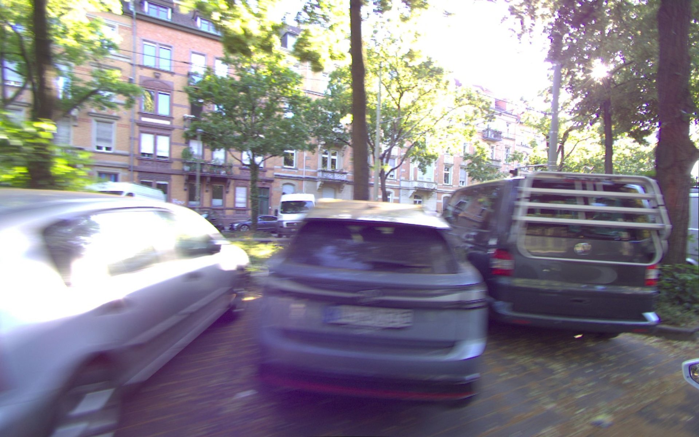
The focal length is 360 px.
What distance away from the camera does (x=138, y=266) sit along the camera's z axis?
2.78 m

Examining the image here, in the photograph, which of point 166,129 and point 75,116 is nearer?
point 75,116

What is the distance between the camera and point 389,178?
4172 centimetres

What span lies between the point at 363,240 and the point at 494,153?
53580 millimetres

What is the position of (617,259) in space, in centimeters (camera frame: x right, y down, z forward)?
(279, 39, 376)

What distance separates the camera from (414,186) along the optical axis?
42423 mm

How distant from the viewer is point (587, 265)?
382 cm

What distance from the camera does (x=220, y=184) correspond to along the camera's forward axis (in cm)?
3192

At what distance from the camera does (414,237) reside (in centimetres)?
255

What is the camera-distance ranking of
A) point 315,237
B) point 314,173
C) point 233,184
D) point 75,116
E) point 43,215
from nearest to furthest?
1. point 43,215
2. point 315,237
3. point 75,116
4. point 233,184
5. point 314,173

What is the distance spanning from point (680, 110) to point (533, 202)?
399 cm

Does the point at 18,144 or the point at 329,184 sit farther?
the point at 329,184

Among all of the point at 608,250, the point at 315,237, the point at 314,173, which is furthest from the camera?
the point at 314,173

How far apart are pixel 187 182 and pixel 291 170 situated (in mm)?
9476

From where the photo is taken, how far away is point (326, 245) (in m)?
2.44

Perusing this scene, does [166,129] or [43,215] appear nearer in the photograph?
[43,215]

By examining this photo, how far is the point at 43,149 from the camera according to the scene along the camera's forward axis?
571 cm

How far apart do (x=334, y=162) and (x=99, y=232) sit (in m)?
35.7

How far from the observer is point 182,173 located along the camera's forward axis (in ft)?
98.9

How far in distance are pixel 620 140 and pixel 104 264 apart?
5333 cm

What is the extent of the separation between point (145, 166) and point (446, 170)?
3441cm

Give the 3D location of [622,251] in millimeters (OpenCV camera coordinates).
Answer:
(2921, 319, 3878)

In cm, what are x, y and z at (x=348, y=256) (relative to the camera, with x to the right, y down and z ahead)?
(-2, 23, 235)
